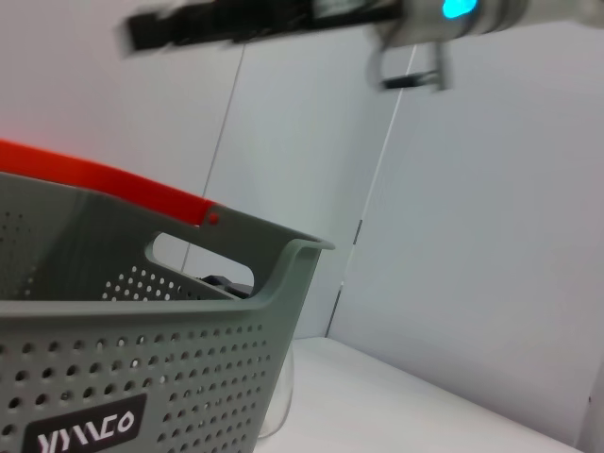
Comparing the spot at <584, 314> with the bin at <142, 377>, the nearer to the camera is the bin at <142, 377>.
Comparing the spot at <120, 174> with the spot at <396, 384>, the nearer to the camera is the spot at <120, 174>.
Comparing the spot at <492, 193> with the spot at <182, 94>, the nearer to the camera is the spot at <182, 94>.
The depth of the spot at <454, 134> is 916 millimetres.
